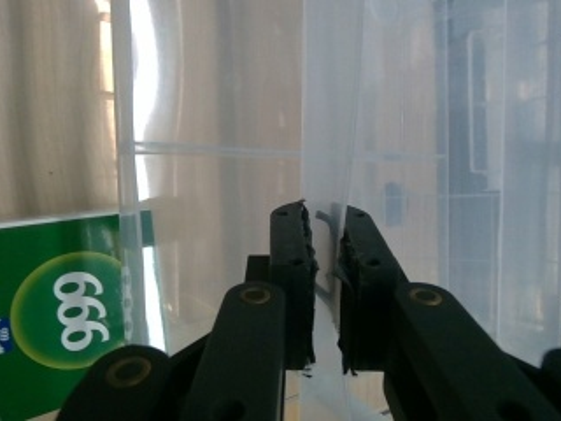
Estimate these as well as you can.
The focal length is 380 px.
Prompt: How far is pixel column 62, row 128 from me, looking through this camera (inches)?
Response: 9.3 in

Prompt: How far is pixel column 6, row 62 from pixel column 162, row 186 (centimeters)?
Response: 11.3 cm

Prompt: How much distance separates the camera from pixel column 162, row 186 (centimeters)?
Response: 26.4 cm

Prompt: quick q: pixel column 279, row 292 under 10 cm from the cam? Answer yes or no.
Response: yes

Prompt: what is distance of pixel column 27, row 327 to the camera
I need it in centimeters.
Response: 16.1 cm

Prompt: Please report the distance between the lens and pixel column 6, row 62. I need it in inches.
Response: 8.7 in

